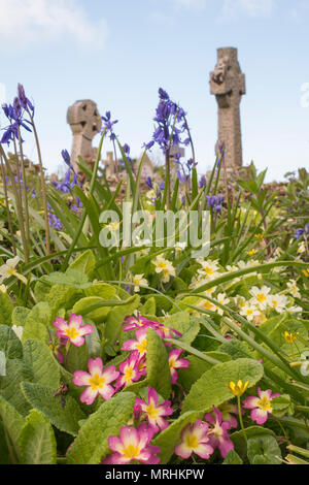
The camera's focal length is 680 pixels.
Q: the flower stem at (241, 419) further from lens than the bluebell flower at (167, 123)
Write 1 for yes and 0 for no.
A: 0
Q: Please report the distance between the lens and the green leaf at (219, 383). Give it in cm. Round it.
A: 56 centimetres from the camera.
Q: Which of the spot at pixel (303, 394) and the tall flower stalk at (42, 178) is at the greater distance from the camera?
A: That's the tall flower stalk at (42, 178).
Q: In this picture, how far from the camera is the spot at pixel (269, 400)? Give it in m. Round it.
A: Close to 0.57 metres.
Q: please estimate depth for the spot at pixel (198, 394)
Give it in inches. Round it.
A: 22 inches or so.
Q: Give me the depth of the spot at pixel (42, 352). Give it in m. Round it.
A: 0.58 metres or so.
